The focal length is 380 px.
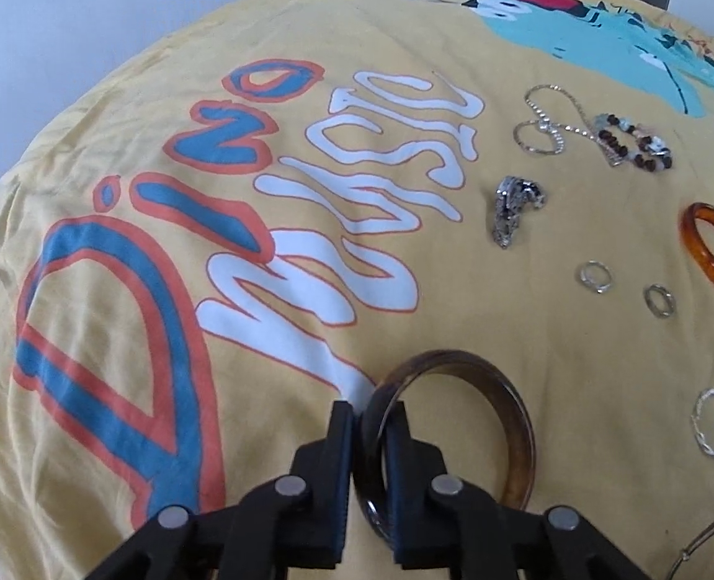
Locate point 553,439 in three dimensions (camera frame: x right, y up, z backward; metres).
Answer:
(0.080, -0.060, -0.132)

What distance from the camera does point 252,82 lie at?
31.2cm

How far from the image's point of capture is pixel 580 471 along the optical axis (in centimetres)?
12.3

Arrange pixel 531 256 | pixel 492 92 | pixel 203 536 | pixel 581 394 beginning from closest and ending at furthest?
pixel 203 536, pixel 581 394, pixel 531 256, pixel 492 92

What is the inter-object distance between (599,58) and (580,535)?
0.512 m

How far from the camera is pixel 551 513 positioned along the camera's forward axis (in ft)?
0.199

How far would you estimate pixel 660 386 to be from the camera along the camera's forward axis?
0.139m

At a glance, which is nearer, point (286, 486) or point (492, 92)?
point (286, 486)

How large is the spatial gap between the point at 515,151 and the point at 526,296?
123mm

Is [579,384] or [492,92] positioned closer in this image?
[579,384]

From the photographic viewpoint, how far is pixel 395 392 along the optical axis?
4.52 inches

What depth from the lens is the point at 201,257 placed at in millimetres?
188

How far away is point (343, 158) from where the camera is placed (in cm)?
23.0

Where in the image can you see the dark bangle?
(511,422)

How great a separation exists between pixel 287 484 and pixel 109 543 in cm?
12.0

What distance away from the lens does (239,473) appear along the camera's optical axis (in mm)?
131

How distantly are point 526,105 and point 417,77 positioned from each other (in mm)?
95

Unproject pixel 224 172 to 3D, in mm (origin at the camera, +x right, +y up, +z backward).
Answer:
(-85, 77, -228)
